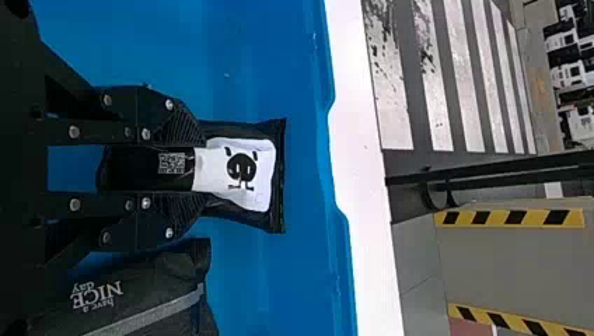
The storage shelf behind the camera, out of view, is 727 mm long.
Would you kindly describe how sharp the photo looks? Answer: The photo looks somewhat soft and low in resolution, though the main shapes are clear.
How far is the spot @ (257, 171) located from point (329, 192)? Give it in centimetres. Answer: I'd say 6.1 cm.
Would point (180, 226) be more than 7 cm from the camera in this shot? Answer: Yes
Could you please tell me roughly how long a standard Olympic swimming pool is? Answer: 50 metres
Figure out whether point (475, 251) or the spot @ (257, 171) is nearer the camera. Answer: The spot @ (257, 171), by the look of it.
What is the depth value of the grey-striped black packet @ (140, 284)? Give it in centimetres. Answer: I'd estimate 16.4 cm.
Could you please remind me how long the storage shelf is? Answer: 727 mm
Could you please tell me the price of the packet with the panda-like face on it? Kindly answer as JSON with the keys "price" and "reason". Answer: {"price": null, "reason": "The photo can't show what the packet costs, so I can't tell."}
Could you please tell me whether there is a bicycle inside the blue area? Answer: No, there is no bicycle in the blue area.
